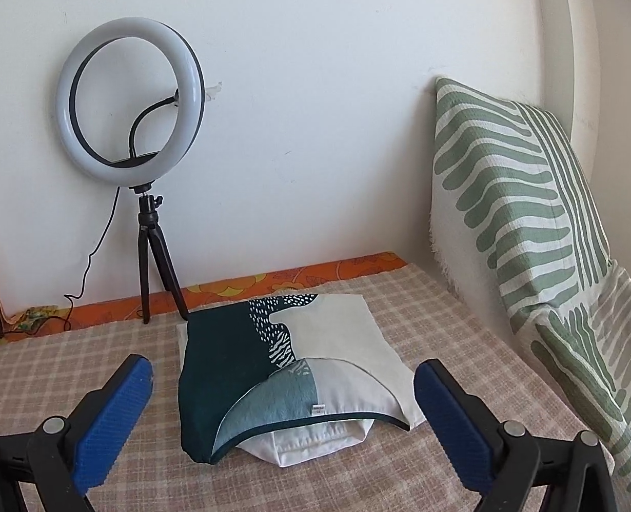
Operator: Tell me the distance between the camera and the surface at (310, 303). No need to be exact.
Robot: 45 cm.
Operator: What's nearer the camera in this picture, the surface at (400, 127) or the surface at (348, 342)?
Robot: The surface at (348, 342).
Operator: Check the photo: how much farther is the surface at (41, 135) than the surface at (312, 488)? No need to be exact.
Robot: 9 cm.
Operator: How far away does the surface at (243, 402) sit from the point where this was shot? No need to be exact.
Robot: 29 cm.
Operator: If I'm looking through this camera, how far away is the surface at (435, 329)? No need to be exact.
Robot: 46 cm.
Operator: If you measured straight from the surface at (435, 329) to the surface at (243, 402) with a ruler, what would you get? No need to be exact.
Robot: 31 cm.
